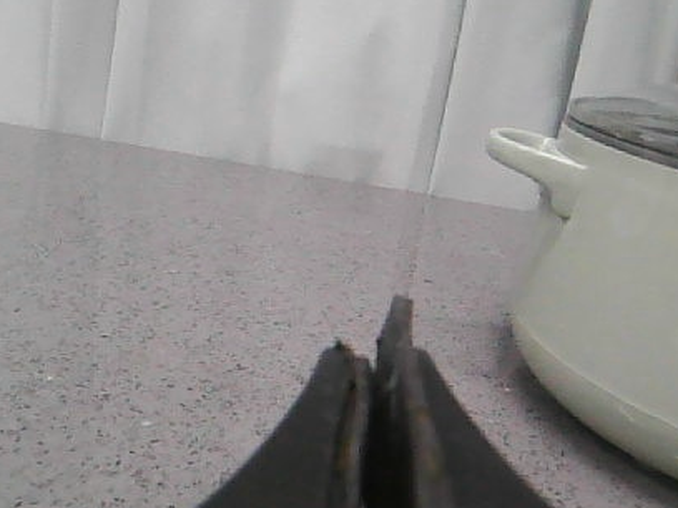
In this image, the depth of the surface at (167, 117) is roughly 31 in.
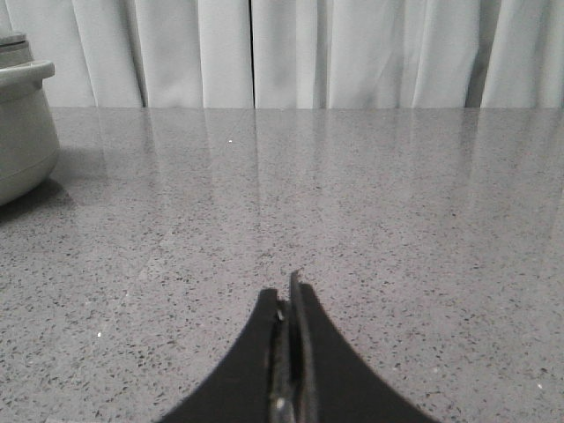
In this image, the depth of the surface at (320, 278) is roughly 11 in.
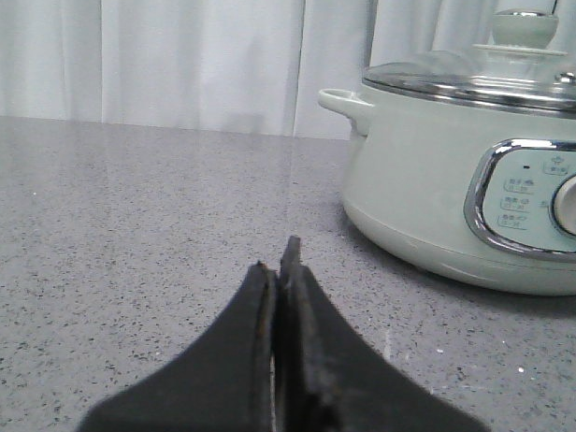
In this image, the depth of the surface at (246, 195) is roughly 19 in.
